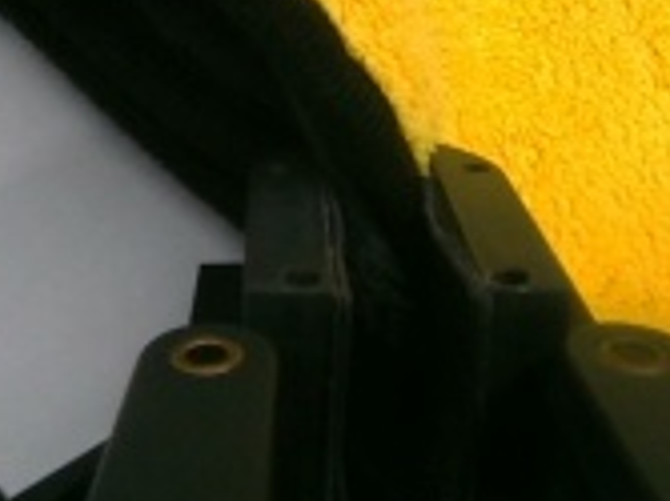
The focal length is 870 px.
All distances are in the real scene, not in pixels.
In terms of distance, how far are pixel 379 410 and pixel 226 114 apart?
37 millimetres

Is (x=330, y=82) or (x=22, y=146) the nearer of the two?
(x=330, y=82)

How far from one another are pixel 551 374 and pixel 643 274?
4.2cm

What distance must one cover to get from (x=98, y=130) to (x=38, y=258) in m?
0.021

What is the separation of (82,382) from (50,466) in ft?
0.035

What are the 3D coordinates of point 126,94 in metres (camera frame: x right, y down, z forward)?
(-0.024, -0.018, 0.099)

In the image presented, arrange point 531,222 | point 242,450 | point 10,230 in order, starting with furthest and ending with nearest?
point 10,230
point 531,222
point 242,450

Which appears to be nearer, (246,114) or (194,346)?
(194,346)

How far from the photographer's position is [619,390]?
0.067m

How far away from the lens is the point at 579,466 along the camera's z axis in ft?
0.229

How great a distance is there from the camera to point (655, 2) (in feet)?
0.431

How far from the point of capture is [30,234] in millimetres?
112

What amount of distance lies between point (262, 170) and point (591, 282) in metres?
0.043

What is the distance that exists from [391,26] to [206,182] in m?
0.030

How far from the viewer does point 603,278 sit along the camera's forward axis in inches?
4.27

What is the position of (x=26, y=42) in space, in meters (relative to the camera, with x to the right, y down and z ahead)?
(-0.038, -0.026, 0.103)

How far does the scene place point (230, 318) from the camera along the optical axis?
0.082 metres

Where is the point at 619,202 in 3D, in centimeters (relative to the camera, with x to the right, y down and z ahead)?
(3.6, -0.6, 11.3)

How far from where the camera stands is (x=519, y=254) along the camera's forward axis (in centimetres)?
8.1

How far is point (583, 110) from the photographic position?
0.386ft

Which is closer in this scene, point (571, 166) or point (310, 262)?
point (310, 262)

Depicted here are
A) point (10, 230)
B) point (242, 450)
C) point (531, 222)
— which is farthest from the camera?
point (10, 230)

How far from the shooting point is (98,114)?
0.335 ft
